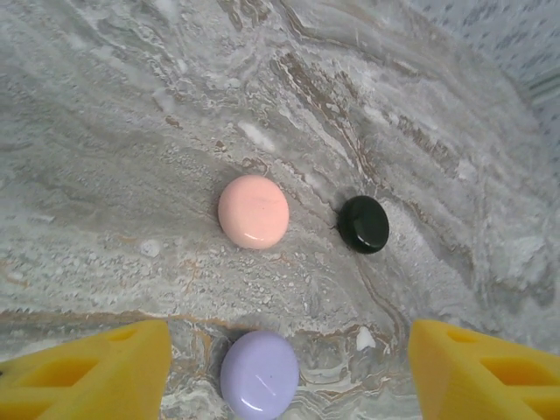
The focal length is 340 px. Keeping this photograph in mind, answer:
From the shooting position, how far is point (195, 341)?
19.7 centimetres

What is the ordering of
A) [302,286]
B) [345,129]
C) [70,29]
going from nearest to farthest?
[70,29]
[302,286]
[345,129]

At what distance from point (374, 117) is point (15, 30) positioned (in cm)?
29.5

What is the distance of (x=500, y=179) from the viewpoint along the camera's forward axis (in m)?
0.503

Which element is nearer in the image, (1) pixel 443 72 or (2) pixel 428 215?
(2) pixel 428 215

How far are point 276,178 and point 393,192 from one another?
0.464 feet

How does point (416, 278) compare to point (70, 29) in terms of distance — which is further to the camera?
point (416, 278)

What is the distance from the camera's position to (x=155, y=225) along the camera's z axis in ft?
0.656

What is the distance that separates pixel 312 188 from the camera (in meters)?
0.279

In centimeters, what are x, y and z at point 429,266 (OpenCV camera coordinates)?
(15.3, 5.7, 34.6)

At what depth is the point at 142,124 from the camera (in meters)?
0.210

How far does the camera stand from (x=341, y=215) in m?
0.280

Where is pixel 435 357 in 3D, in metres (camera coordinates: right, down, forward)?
(0.036, 0.034, 0.079)

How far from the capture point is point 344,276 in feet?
0.906

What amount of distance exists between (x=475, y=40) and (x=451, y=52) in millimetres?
123

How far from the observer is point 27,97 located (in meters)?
0.177

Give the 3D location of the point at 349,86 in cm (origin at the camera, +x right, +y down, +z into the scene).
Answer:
(7.1, -12.4, 34.2)

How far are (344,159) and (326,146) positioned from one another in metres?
0.022

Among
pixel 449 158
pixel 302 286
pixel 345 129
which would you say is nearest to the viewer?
pixel 302 286

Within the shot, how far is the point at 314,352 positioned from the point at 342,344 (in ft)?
0.093

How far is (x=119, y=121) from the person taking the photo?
20.2 centimetres

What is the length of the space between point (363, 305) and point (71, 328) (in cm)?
20.7
